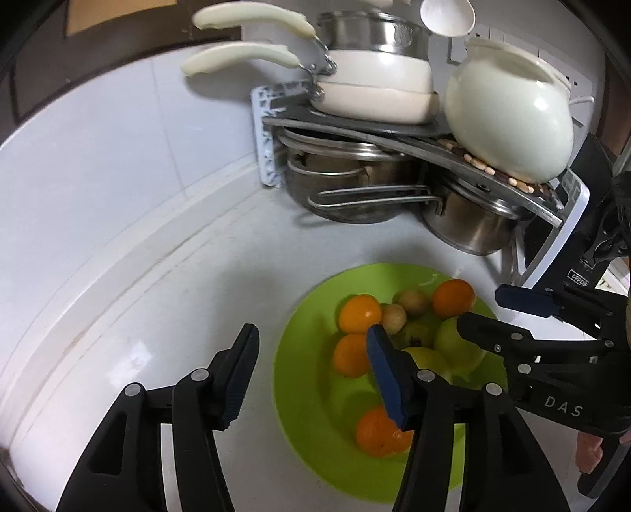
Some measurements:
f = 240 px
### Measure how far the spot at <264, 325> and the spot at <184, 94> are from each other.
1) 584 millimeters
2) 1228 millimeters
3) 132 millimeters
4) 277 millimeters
4) 277 millimeters

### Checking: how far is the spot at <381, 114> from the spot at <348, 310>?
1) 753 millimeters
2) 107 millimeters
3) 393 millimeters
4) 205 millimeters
4) 205 millimeters

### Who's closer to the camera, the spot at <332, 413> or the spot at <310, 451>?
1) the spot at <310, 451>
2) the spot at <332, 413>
1) the spot at <310, 451>

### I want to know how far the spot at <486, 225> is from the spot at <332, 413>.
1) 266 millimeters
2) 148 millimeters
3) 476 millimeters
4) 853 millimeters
1) 266 millimeters

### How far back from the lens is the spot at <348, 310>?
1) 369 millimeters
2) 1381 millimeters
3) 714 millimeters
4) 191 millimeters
4) 191 millimeters

